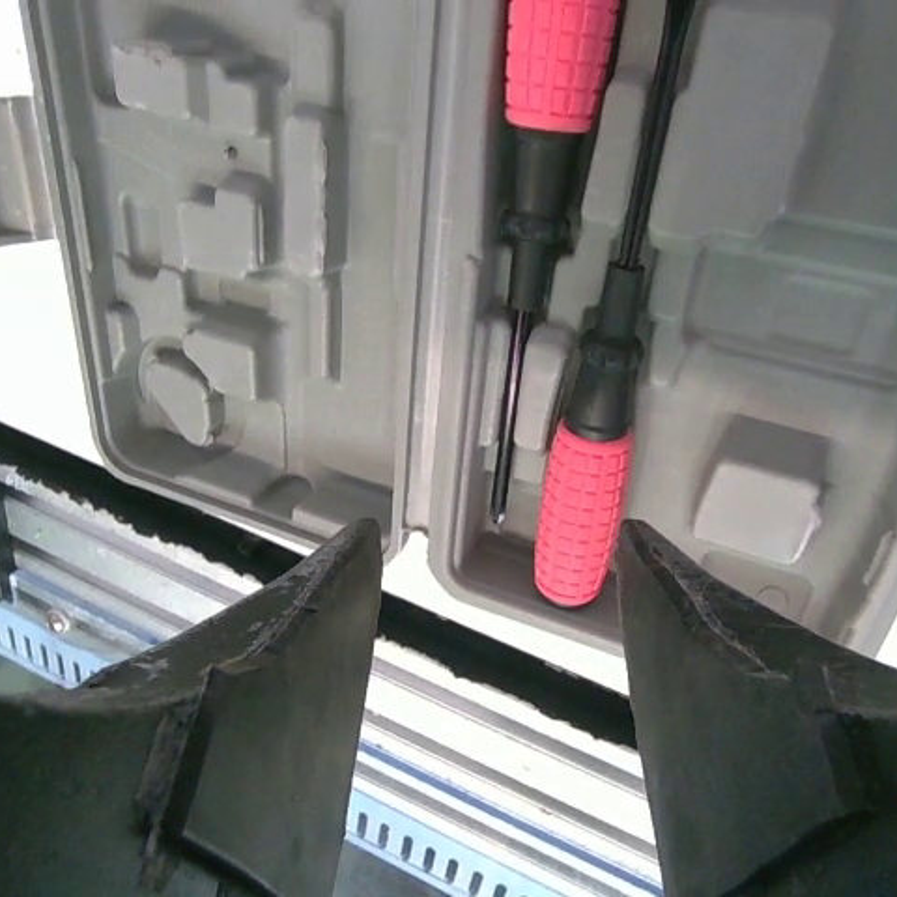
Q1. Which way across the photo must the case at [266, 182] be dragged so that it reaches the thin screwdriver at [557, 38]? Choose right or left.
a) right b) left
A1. a) right

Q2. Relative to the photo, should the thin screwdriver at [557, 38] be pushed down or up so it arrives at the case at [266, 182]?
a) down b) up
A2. a) down

